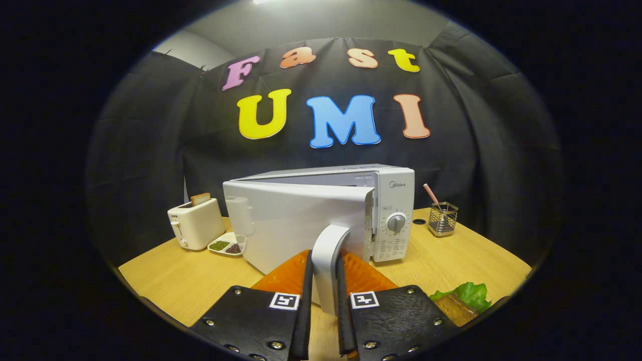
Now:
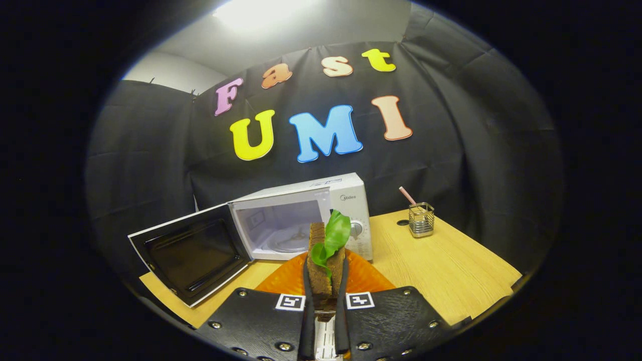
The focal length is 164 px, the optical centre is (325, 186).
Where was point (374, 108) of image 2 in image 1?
[396, 104]
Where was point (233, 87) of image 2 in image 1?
[248, 64]
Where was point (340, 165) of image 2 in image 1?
[356, 156]
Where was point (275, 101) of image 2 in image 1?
[293, 81]
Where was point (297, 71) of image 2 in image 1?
[320, 56]
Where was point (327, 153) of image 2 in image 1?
[343, 141]
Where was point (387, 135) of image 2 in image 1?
[406, 132]
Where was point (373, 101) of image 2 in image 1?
[395, 97]
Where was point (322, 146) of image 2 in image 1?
[338, 133]
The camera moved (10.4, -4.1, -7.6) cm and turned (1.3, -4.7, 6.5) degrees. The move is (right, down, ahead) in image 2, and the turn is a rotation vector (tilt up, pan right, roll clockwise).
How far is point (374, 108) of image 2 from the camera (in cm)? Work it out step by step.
Match in image 1: (396, 104)
Lens distortion: too large to triangulate
Depth ≈ 71.8 cm
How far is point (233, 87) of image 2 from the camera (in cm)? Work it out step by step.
Match in image 1: (248, 64)
Lens distortion: too large to triangulate
Depth ≈ 81.6 cm
